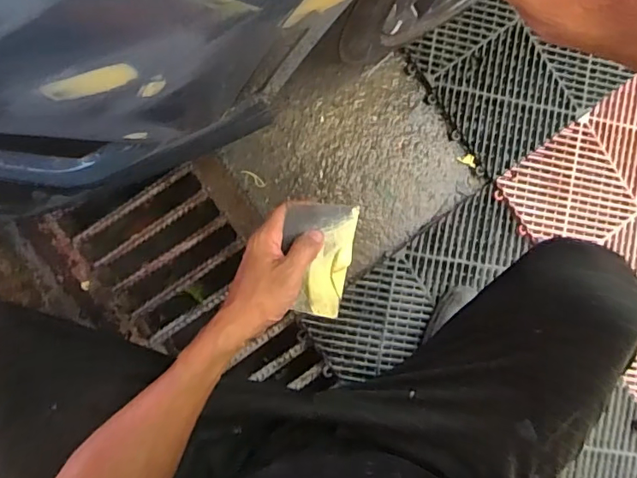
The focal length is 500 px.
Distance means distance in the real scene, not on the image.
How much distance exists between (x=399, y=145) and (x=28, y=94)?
0.644 meters

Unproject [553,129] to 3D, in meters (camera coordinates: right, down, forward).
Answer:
(0.402, -0.187, 0.846)

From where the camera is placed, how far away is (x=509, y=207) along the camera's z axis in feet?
2.762

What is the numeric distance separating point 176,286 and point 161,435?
15.44 inches

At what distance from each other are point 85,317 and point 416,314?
21.22 inches

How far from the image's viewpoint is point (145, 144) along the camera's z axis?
47.7 cm

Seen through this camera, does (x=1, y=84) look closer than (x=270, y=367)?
Yes

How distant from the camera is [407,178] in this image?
0.834 m

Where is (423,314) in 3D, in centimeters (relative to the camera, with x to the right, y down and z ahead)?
(17.6, 12.7, 84.1)

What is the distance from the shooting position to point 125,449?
430 mm

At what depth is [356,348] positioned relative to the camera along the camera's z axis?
2.745ft

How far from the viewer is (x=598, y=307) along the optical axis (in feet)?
1.313

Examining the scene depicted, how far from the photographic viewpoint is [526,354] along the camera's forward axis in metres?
0.430

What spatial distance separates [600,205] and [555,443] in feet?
1.830

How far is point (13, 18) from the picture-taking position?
0.645 ft

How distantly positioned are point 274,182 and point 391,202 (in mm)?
197

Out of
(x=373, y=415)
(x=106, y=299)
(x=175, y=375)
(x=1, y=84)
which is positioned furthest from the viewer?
(x=106, y=299)

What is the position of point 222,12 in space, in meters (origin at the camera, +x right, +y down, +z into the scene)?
(-0.049, -0.114, 0.251)

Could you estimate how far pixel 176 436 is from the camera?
455 millimetres

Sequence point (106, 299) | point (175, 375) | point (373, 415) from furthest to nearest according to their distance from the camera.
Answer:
point (106, 299) > point (373, 415) > point (175, 375)

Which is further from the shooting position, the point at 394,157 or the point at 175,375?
the point at 394,157

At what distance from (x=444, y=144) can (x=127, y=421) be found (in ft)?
2.091

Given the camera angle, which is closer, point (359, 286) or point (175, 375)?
point (175, 375)
